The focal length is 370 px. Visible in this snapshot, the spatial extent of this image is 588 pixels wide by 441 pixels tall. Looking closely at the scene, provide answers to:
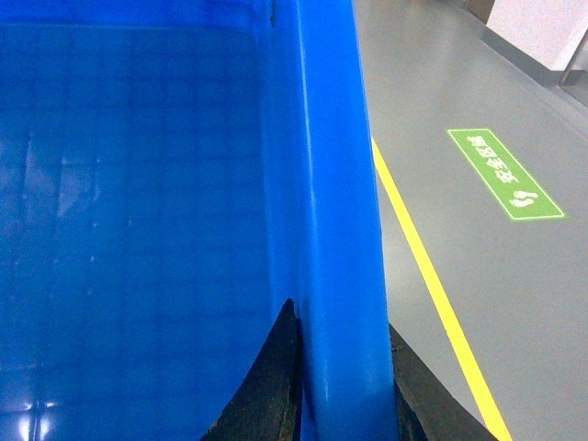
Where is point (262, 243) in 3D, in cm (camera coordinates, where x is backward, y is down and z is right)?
(-23.5, 1.0, -2.5)

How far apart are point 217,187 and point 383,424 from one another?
0.651 ft

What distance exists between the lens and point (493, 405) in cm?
107.8

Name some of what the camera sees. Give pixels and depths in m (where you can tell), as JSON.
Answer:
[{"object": "green floor sign", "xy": [504, 175], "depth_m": 1.850}, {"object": "white wall", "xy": [542, 28]}]

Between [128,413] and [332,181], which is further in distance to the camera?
[128,413]

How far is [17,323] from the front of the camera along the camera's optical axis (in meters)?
0.21

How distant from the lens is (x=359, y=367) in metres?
0.07

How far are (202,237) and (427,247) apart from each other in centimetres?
140.9

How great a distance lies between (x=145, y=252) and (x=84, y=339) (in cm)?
5.9

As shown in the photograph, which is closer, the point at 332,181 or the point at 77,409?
the point at 332,181

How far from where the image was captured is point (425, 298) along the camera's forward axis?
134.6 centimetres

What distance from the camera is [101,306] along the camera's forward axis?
0.708 feet

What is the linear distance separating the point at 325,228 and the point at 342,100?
0.099 ft

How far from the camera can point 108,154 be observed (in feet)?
0.79

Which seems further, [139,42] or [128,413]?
[139,42]

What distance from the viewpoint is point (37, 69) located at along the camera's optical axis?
0.25m

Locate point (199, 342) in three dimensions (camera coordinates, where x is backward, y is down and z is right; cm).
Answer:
(-21.6, 6.7, -6.0)

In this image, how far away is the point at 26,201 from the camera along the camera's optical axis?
22.9 cm
